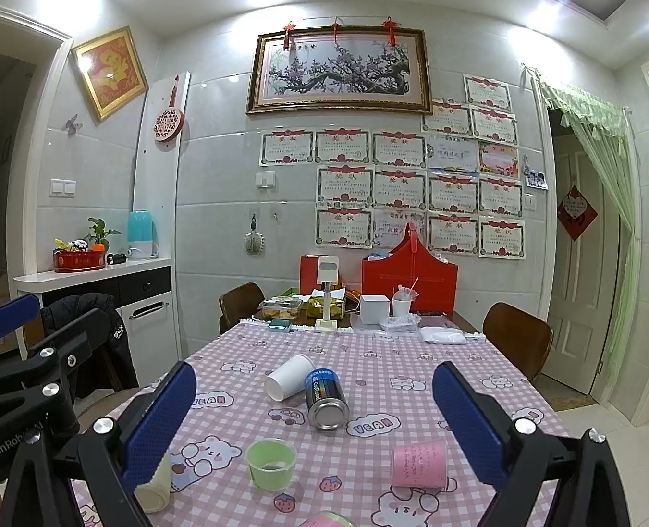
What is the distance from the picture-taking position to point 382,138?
135.0 centimetres

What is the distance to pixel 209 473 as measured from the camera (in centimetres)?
29.4

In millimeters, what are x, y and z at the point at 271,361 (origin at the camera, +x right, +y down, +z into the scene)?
(-125, 233, 671)

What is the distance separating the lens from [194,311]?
1582mm

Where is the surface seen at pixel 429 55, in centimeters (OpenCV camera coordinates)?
(58.2, -114.4, 125.7)

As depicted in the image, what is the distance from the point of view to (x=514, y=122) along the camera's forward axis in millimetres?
1226

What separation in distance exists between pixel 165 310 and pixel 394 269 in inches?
48.86

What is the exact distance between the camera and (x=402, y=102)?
1300mm

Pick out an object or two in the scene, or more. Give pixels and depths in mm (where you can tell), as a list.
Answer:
- cream cup (154, 486)
- white paper cup (287, 377): 506 mm
- blue can (324, 400): 412 mm
- pink cup (418, 465): 276 mm

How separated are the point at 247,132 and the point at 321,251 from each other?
760 millimetres

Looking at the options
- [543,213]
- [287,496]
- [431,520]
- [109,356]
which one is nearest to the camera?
[431,520]

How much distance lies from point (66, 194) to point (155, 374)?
3.554 ft

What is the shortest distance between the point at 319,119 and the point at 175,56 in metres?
1.195

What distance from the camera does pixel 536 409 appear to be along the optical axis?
41.9cm

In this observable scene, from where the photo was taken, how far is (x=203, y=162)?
1497mm

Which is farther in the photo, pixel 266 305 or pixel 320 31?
pixel 320 31

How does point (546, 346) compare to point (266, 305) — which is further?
point (266, 305)

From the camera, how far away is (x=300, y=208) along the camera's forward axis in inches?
56.77
